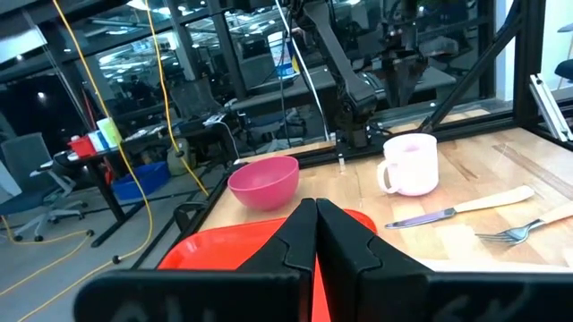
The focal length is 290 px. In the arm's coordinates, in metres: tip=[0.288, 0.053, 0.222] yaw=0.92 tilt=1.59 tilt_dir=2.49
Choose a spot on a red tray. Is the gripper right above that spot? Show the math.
Red tray: at (218, 249)
Going straight down, the gripper lands: below the picture
Offset right in the picture ≈ -0.197 m
Offset up in the picture ≈ 0.334 m
Picture right, in the arm's axes = (cos(yaw), sin(yaw)) = (cos(0.92), sin(0.92)) = (0.606, 0.796)
Picture up, in the arm's axes = (-sin(yaw), cos(yaw)) = (-0.796, 0.606)
Move = offset right * picture right + offset up * picture up = -0.197 * (0.606, 0.796) + 0.334 * (-0.796, 0.606) = (-0.385, 0.046) m
New position = tip + move = (0.288, 0.053) + (-0.385, 0.046) = (-0.097, 0.099) m
Distance to move = sqrt((-0.385)^2 + 0.046^2) = 0.388 m
Lined up (within 0.02 m)? 0.388 >= 0.02, so no
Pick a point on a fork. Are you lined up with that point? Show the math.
Fork: at (512, 236)
Going straight down, the gripper lands: below the picture
Offset right in the picture ≈ 0.227 m
Offset up in the picture ≈ 0.222 m
Picture right, in the arm's axes = (cos(yaw), sin(yaw)) = (cos(0.92), sin(0.92)) = (0.606, 0.796)
Picture up, in the arm's axes = (-sin(yaw), cos(yaw)) = (-0.796, 0.606)
Move = offset right * picture right + offset up * picture up = 0.227 * (0.606, 0.796) + 0.222 * (-0.796, 0.606) = (-0.039, 0.315) m
New position = tip + move = (0.288, 0.053) + (-0.039, 0.315) = (0.249, 0.368) m
Distance to move = sqrt((-0.039)^2 + 0.315^2) = 0.317 m
Lined up (within 0.02 m)? 0.317 >= 0.02, so no
